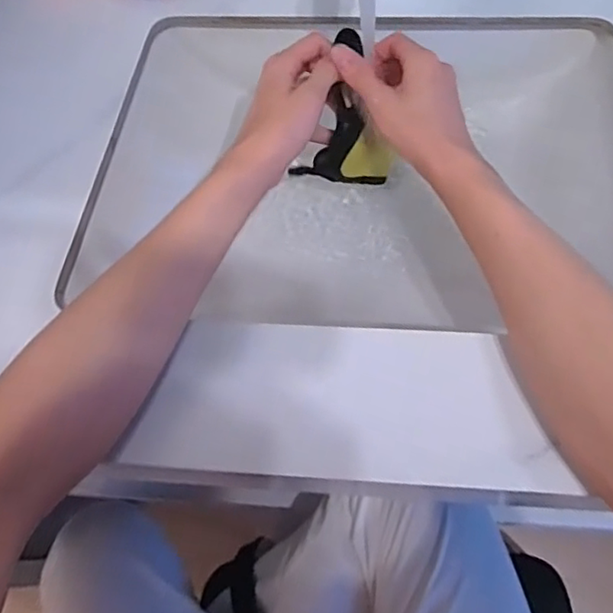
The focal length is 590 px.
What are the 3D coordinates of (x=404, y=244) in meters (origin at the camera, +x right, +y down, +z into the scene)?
(0.096, -0.062, 0.563)

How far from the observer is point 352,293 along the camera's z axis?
541 millimetres

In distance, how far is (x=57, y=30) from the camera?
1.843ft

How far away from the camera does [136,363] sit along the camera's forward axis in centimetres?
39.9

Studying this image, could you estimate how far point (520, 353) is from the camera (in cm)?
36.9

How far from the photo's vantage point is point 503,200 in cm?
38.5

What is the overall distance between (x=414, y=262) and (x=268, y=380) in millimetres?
199

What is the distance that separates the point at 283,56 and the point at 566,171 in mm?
275

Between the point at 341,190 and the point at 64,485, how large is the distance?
34.7 cm

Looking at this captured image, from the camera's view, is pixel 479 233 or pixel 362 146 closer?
pixel 479 233

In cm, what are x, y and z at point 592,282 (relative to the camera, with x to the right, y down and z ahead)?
(17.2, -1.5, 34.4)

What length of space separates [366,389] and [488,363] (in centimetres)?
8.2

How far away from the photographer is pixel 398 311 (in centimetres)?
52.0

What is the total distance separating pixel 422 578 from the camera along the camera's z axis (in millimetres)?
615

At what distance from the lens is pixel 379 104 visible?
1.398 feet

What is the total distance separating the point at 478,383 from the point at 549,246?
101mm

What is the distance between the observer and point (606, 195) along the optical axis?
46.8cm

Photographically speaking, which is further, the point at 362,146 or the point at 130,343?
the point at 362,146

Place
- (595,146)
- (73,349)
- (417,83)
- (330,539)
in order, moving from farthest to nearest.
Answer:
(330,539), (595,146), (417,83), (73,349)

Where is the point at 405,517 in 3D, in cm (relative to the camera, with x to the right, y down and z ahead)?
(10.3, 19.6, 63.4)

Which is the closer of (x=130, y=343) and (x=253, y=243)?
(x=130, y=343)

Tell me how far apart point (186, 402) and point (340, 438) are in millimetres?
103

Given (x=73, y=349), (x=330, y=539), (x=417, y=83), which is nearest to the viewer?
(x=73, y=349)
